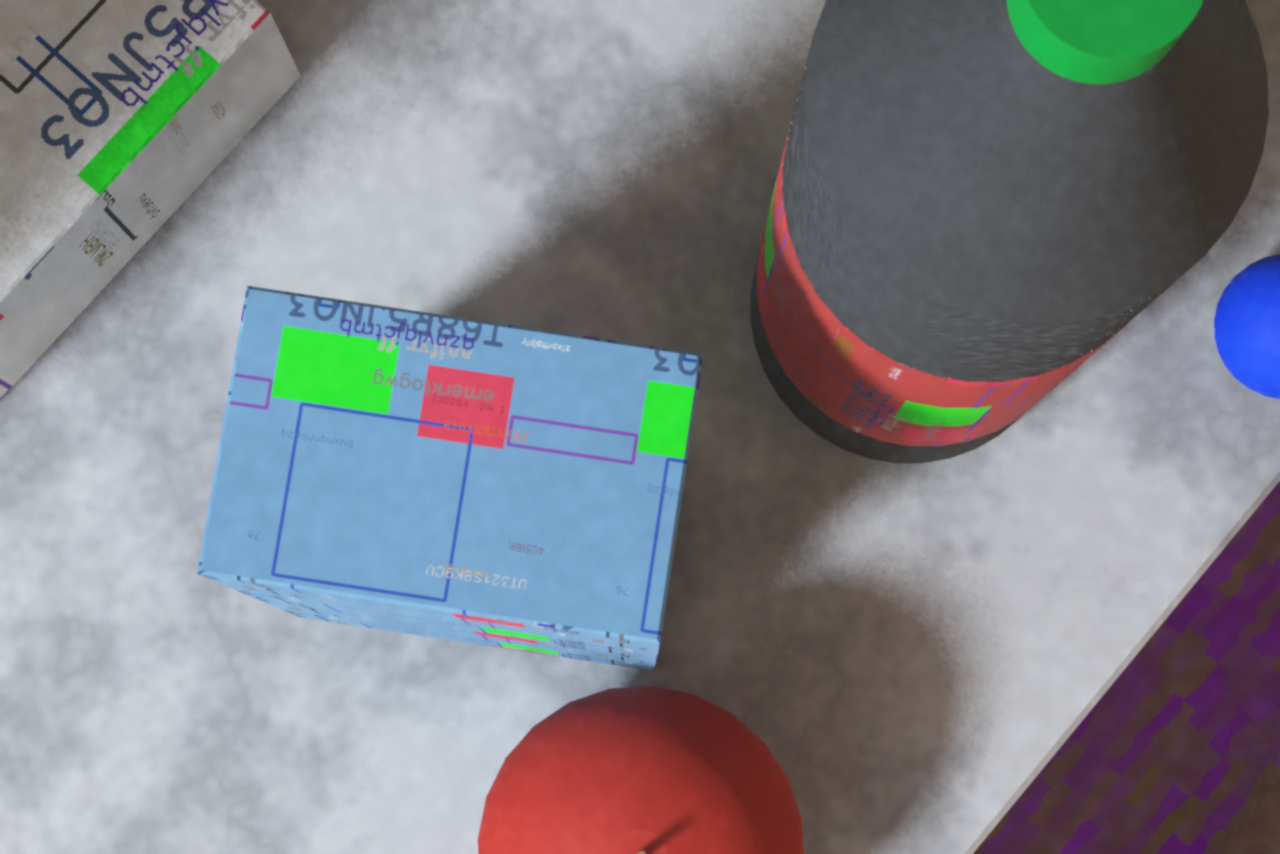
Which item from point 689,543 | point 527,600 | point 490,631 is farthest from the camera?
point 689,543

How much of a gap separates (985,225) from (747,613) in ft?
0.86

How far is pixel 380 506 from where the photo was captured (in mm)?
540

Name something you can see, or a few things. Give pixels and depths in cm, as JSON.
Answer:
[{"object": "box", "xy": [451, 477], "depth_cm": 54.1}]

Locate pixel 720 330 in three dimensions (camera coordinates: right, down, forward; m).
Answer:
(0.022, -0.027, 0.716)

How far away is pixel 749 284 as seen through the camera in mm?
717

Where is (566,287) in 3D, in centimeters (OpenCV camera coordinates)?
(-2.1, -3.9, 71.7)

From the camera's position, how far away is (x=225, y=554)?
1.767ft

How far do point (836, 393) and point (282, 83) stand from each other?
19.0 centimetres

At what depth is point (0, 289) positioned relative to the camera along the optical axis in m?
0.65

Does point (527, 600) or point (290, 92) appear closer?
point (527, 600)

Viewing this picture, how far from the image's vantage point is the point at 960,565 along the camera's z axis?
0.71 meters

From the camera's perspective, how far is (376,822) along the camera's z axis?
69.8 cm

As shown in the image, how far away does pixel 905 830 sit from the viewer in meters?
0.70

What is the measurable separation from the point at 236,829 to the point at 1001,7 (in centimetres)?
36.6

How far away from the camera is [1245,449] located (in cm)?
71.2

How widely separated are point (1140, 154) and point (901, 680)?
283 millimetres

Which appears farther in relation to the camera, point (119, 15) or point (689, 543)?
point (689, 543)
